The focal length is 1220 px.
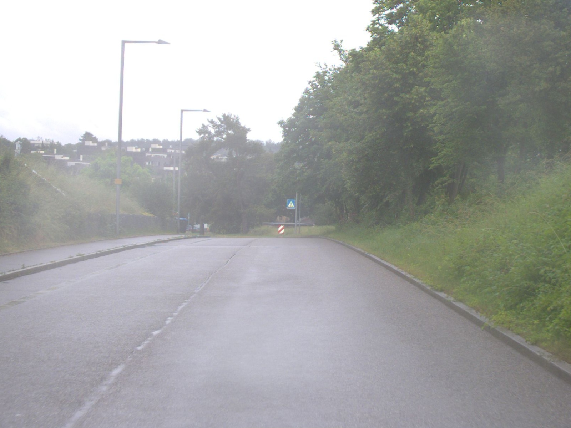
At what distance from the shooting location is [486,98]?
3674 cm

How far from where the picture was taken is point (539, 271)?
47.0 feet

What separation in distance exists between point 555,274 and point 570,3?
767 inches

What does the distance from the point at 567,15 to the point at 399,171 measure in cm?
1788

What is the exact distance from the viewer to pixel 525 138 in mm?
40906

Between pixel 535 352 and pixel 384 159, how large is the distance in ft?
122

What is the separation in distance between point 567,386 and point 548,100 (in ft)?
76.8

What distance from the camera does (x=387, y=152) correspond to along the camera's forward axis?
48320 mm

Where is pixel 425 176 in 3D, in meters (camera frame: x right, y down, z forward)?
(5.76, -1.55, 50.07)

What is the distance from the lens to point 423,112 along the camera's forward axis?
150 ft

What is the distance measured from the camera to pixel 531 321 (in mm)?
13414

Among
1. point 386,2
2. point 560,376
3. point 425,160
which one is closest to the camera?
point 560,376

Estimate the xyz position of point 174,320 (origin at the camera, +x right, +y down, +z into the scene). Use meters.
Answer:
(-1.37, 1.31, 15.12)

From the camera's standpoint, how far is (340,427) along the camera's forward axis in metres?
8.05

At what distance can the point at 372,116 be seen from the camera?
47.2 metres

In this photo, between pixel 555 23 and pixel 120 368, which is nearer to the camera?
pixel 120 368

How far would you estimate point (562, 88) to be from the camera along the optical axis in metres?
31.7

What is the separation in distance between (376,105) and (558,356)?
38.9 metres

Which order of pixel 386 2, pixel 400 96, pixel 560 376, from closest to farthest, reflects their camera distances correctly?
pixel 560 376
pixel 400 96
pixel 386 2

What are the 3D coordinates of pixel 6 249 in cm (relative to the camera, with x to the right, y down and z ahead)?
(-673, 85, 2959)

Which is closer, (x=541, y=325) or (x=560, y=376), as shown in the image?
(x=560, y=376)

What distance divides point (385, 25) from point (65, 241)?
3055 cm

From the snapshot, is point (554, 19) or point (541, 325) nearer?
point (541, 325)
